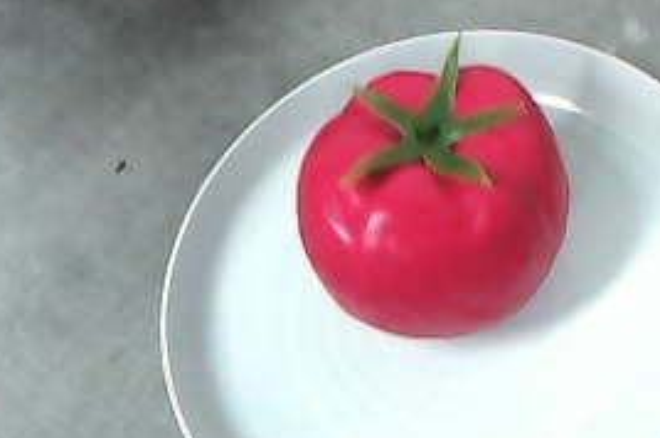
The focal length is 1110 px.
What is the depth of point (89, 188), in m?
0.415
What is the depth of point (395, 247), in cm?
29.9
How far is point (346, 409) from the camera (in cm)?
34.9
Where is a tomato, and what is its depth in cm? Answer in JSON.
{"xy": [432, 183], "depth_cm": 29.5}
